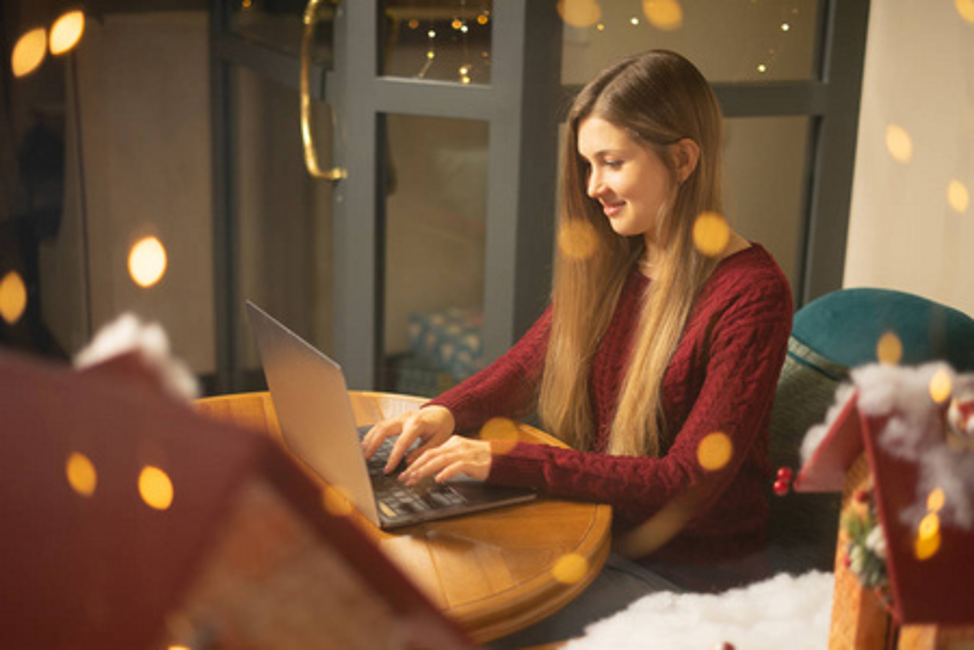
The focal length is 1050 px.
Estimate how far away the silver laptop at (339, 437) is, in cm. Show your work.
Edge pixels: (244, 306), (532, 500)
True span ≈ 40.2 cm
Span in pixels = √((532 - 244)² + (500 - 306)²) = 347 px
Depth = focal length × true span / span in pixels = 1050 × 40.2 / 347 = 121.6 cm
